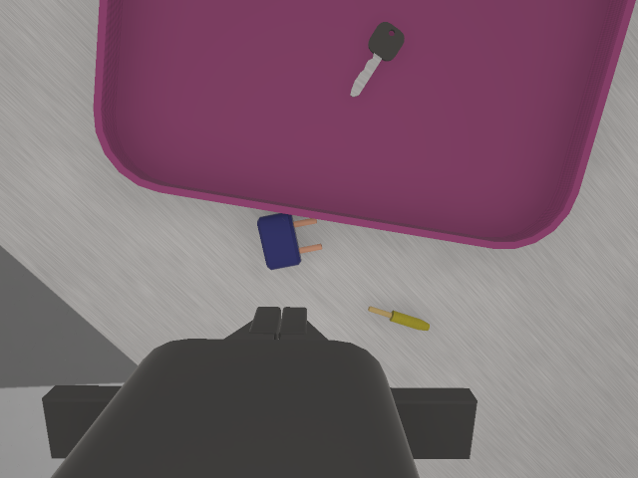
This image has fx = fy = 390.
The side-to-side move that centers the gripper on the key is 58 millimetres right.
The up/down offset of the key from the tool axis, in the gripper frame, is 125 millimetres up.
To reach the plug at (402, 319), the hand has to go right.
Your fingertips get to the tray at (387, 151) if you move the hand 64 millimetres right, 61 millimetres up and 129 millimetres forward.
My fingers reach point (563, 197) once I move 180 millimetres right, 32 millimetres up and 112 millimetres forward.
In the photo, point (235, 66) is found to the left of the gripper.
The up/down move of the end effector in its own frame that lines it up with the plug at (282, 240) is 2 millimetres up.
